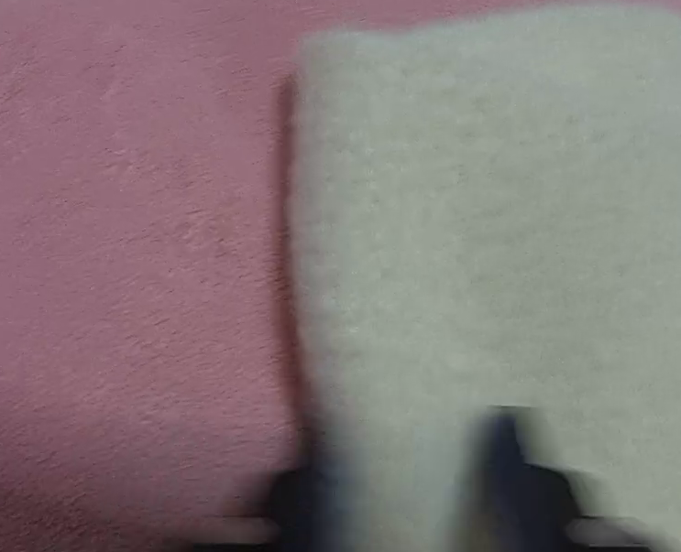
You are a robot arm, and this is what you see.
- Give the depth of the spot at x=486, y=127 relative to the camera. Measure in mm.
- about 137 mm
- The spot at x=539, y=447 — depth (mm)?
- about 104 mm
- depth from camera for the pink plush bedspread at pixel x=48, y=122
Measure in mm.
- about 135 mm
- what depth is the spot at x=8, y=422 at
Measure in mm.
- about 102 mm
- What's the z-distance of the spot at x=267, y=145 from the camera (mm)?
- about 136 mm
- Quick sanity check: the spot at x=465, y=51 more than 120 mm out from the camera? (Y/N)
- Y
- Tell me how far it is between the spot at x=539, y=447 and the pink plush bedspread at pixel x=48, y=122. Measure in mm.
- about 145 mm
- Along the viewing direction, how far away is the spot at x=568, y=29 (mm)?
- about 160 mm
